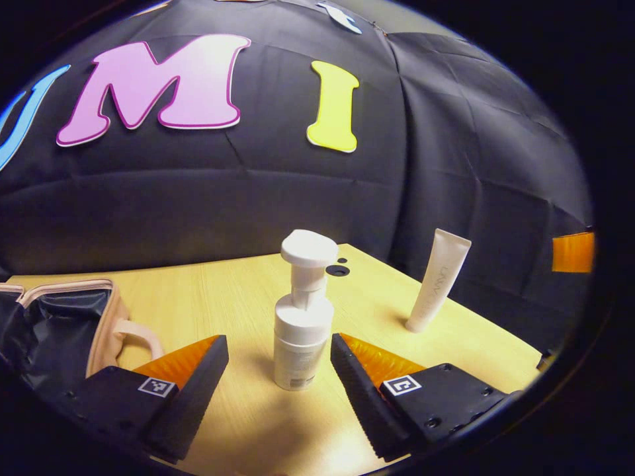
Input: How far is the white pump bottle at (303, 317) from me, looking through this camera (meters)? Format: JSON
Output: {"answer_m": 0.134}
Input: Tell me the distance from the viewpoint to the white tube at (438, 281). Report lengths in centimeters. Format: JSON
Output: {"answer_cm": 25.2}
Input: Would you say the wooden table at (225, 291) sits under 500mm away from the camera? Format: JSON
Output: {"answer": true}
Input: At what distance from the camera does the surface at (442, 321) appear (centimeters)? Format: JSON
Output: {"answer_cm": 31.4}
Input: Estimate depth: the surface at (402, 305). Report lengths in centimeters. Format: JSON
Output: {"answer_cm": 36.7}
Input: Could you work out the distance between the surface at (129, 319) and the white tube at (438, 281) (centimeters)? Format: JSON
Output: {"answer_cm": 46.4}
